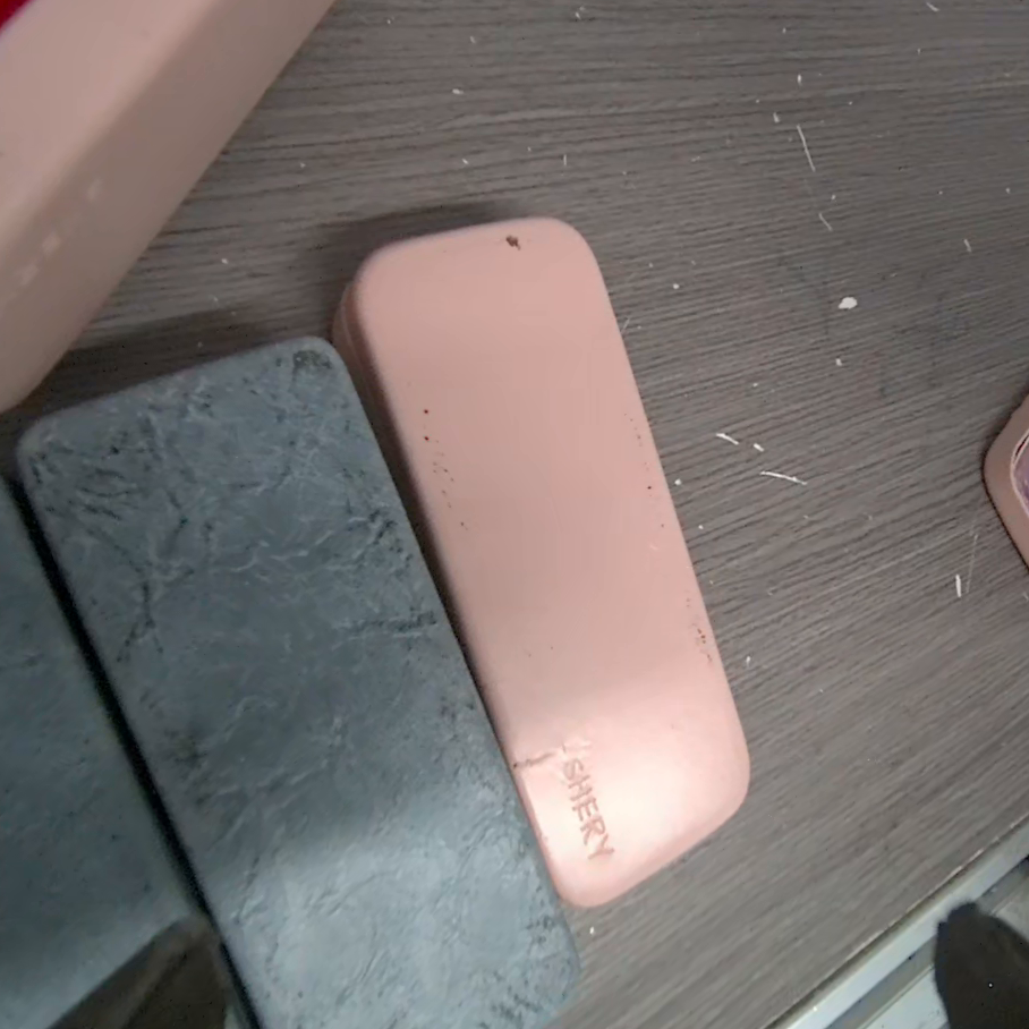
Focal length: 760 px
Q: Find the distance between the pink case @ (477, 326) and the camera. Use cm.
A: 18.5 centimetres
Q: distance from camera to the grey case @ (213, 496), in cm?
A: 15.3 centimetres
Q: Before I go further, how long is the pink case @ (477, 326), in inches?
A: 6.2 inches
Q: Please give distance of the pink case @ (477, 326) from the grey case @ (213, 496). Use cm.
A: 7.2 centimetres
